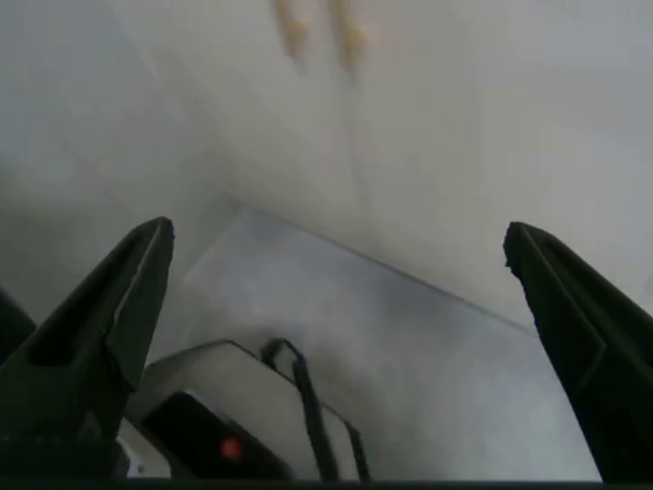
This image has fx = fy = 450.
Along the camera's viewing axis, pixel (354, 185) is 77.2 cm out.
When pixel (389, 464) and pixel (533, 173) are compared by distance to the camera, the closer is pixel (533, 173).
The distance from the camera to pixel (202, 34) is 66.8 cm.
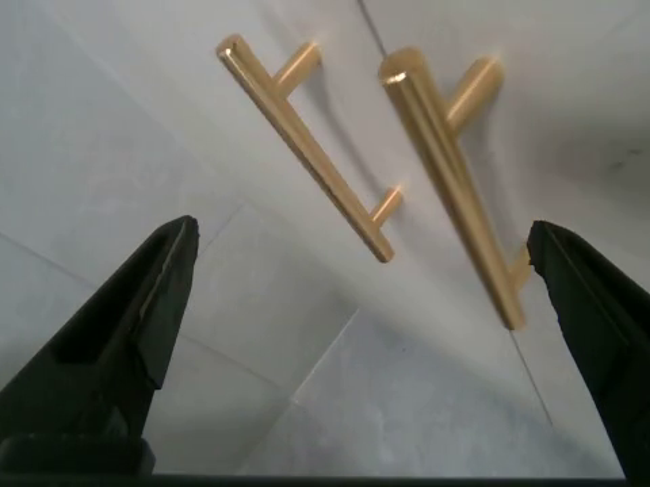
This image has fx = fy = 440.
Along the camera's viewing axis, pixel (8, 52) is 41.0 cm out.
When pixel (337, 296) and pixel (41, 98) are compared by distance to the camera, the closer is pixel (41, 98).
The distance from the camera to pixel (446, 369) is 77.3 cm.
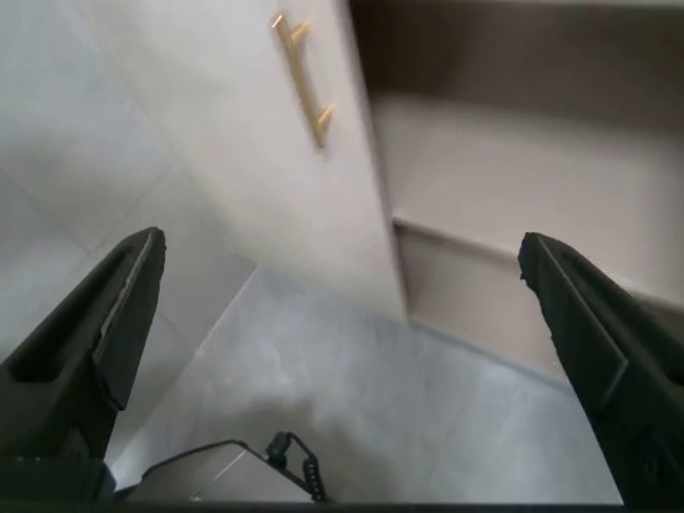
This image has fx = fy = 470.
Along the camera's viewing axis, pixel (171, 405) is 100.3 cm out.
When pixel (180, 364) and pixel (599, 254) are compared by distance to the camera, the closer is pixel (599, 254).
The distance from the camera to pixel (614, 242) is 54.8 cm.
